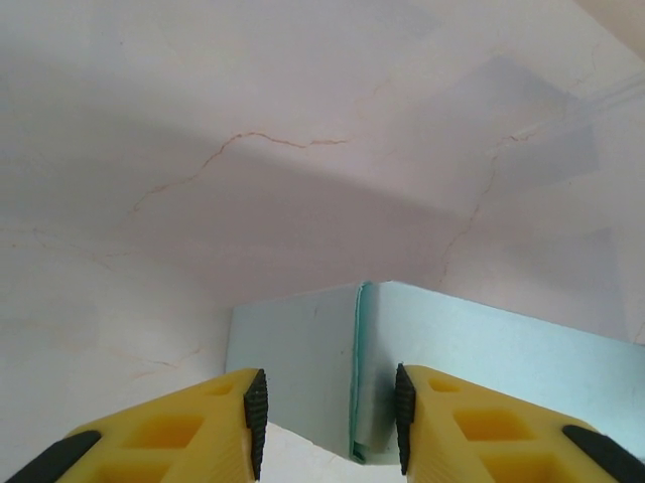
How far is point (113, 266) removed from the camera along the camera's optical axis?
15.6 cm

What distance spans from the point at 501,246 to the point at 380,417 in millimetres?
251

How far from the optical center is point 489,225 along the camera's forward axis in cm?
30.1

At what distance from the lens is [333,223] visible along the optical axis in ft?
0.721

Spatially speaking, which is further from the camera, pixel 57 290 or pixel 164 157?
pixel 164 157

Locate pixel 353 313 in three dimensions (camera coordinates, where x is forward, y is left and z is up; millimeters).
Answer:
(98, -7, -18)

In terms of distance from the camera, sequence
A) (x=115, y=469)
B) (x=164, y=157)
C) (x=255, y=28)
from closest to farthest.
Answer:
(x=115, y=469)
(x=164, y=157)
(x=255, y=28)

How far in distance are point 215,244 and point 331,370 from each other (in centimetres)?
10.0

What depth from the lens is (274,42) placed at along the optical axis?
0.723 feet

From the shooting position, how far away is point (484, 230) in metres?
0.296

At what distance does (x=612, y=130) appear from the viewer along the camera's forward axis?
47.9cm

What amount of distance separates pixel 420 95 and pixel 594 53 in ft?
1.191

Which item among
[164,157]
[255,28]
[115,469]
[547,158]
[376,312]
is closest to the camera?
[115,469]

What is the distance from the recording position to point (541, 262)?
1.096 feet

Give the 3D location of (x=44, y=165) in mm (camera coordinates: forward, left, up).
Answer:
(150, 106, 29)

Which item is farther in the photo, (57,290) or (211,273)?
(211,273)

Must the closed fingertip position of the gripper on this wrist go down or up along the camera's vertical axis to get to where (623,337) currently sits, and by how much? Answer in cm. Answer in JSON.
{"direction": "down", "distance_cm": 6.2}

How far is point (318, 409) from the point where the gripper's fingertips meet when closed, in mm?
13

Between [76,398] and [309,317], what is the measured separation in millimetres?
96

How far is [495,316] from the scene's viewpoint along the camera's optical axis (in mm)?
116

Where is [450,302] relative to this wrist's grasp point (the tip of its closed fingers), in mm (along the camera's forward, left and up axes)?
(15, -34, 18)

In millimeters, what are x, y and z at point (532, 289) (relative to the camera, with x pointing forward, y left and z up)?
(319, -170, -39)

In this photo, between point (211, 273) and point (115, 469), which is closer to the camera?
point (115, 469)

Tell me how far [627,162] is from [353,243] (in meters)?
0.458

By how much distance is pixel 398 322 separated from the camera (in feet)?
0.322

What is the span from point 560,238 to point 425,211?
6.97 inches

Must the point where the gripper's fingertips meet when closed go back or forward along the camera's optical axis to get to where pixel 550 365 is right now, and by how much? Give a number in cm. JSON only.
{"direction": "forward", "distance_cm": 3.0}
